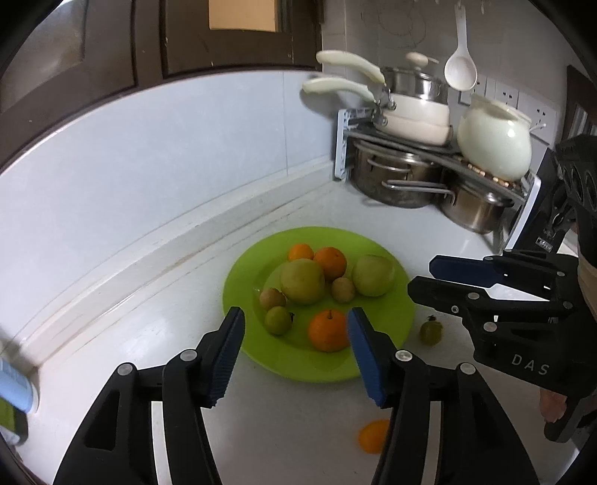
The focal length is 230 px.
Q1. If I'm looking through this camera, how far away is the small green fruit at (430, 331)?
A) 202 mm B) 109 mm
A1. A

Q2. Say which is more distant from the camera: the metal rack at (440, 149) or the raised backsplash ledge at (156, 254).
A) the metal rack B) the raised backsplash ledge
A2. A

Q3. Any idea how far the small green fruit at (430, 331) is from the metal rack at (440, 149)?
A) 631 mm B) 324 mm
A3. B

Q4. in the picture how much farther away the point at (167, 210) is than the point at (281, 370)
A) 94 mm B) 141 mm C) 63 mm D) 211 mm
A4. A

Q5. Relative to the camera, is the orange at (373, 434) farther off than the point at (206, 411)?
A) No B) Yes
A5. A

